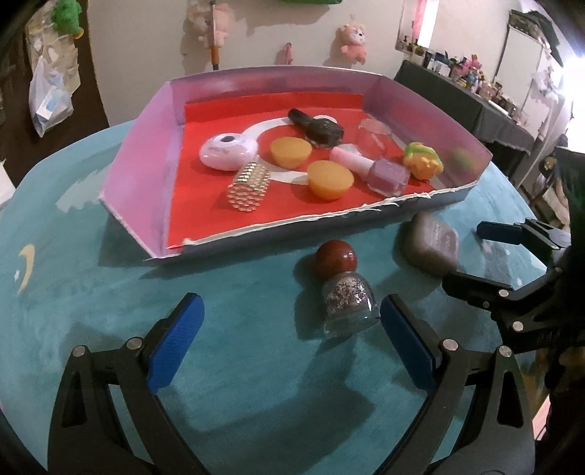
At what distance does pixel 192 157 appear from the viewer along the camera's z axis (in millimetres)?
204

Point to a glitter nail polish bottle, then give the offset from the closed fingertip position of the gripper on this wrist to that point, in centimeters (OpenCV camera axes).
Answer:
[347,303], offset (2.9, 0.1, -2.2)

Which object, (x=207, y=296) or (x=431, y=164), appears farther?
(x=431, y=164)

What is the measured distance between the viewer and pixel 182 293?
12.5 centimetres

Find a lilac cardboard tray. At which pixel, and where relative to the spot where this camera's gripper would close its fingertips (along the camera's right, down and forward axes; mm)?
[321, 215], offset (16, -44, -12)

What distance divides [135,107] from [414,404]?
1461 millimetres

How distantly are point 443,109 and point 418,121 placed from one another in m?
1.05

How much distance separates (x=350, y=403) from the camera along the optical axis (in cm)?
9.4

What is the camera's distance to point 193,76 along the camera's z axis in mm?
207

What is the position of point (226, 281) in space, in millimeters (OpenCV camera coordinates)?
(-40, 30, 133)

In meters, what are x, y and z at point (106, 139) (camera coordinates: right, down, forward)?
(-0.285, -0.145, 0.240)

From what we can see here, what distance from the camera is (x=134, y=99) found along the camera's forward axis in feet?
2.76

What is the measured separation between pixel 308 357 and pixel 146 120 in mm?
207

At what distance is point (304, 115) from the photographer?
24.2cm

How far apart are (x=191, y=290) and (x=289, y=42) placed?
126.0 centimetres

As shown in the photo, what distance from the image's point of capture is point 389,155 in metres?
0.23

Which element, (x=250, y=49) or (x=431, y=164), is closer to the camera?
(x=431, y=164)

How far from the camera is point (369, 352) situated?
0.11m

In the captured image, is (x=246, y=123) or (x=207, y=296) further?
(x=246, y=123)

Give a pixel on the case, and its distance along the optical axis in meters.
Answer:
[431,244], 0.139 meters
